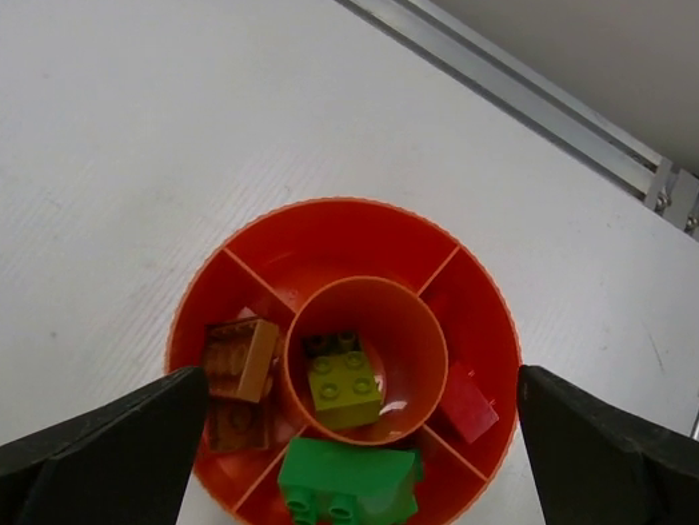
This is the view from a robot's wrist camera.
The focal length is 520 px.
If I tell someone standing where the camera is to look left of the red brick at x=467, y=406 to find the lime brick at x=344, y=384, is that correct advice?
Yes
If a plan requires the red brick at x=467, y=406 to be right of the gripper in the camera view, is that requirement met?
Yes
